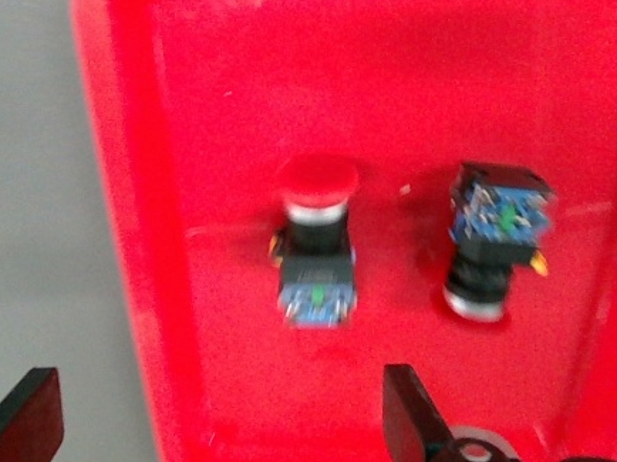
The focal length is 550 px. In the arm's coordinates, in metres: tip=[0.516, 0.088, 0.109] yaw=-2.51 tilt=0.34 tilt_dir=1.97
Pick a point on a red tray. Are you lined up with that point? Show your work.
Red tray: at (411, 37)
Where the gripper would land: (257, 219)
Gap right in the image ≈ 0.067 m
Gap up in the image ≈ 0.088 m
Image right, in the arm's axes = (cos(yaw), sin(yaw)) = (cos(-2.51), sin(-2.51)) = (-0.807, -0.590)
Image up, in the arm's axes = (-sin(yaw), cos(yaw)) = (0.590, -0.807)
Move = gap right × image right + gap up × image up = 0.067 × (-0.807, -0.590) + 0.088 × (0.590, -0.807) = (-0.002, -0.111) m
New position = tip + move = (0.516, 0.088) + (-0.002, -0.111) = (0.514, -0.023) m
Distance to move = √((-0.002)² + (-0.111)²) = 0.111 m
Lined up (within 0.02 m)? 0.111 ≥ 0.02, so no
